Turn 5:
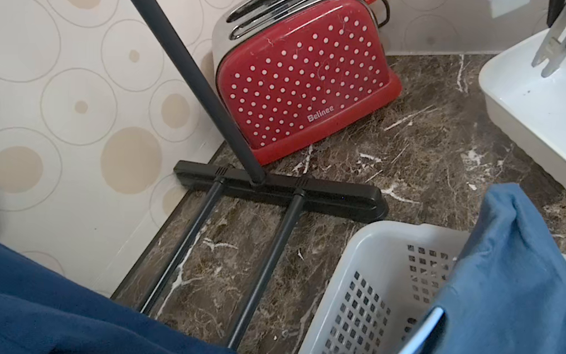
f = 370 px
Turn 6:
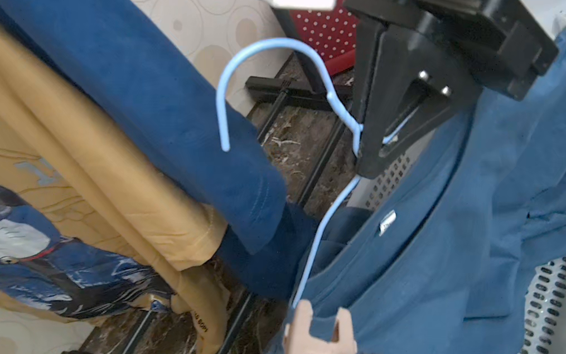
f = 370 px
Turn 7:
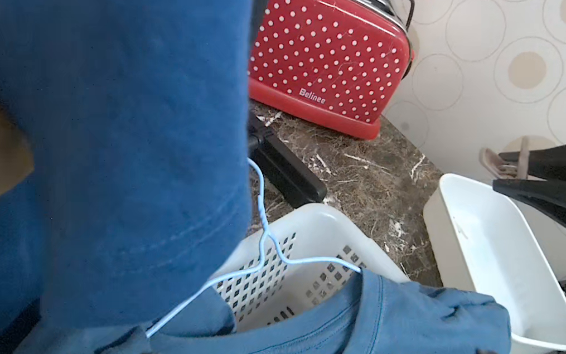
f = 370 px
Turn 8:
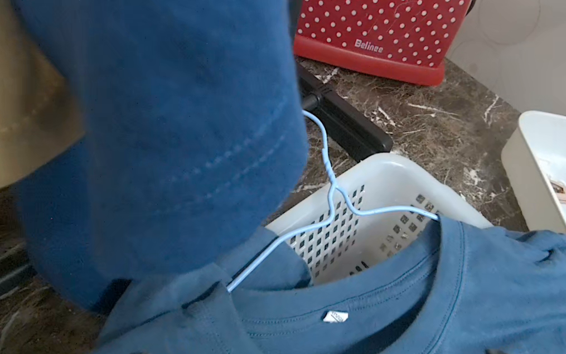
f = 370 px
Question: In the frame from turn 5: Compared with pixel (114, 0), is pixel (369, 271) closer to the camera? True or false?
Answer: true

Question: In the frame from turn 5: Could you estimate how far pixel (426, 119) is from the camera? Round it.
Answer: 55 centimetres

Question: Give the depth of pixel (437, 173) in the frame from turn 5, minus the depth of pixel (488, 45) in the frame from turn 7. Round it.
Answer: -14 centimetres

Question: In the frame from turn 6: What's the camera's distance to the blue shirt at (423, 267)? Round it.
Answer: 25 centimetres

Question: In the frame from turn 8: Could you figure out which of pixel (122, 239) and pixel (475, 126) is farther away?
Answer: pixel (475, 126)

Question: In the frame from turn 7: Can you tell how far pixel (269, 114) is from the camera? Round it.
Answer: 61 centimetres

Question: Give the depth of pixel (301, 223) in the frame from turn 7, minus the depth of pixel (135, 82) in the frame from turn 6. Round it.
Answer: 16 centimetres

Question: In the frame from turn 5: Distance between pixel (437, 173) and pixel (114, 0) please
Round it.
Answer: 53 centimetres

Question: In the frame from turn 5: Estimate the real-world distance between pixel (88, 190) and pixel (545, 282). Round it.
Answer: 60 centimetres

